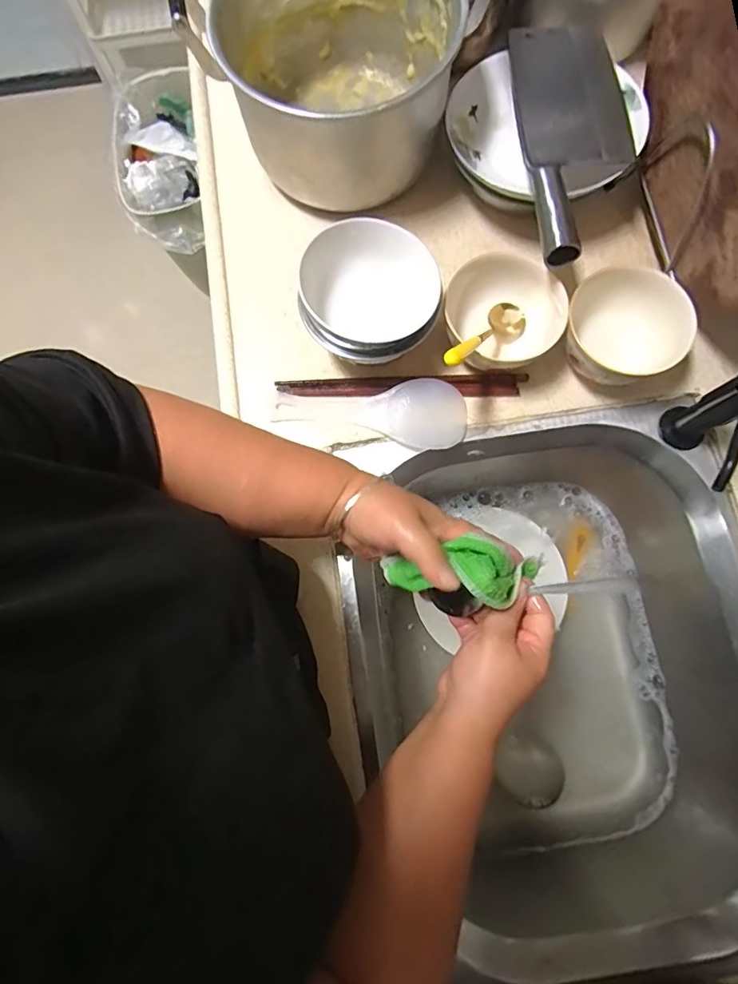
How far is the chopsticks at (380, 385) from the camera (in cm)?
49.9
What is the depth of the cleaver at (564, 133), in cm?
47.7
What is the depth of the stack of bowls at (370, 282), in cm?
47.0
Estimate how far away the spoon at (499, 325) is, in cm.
45.0
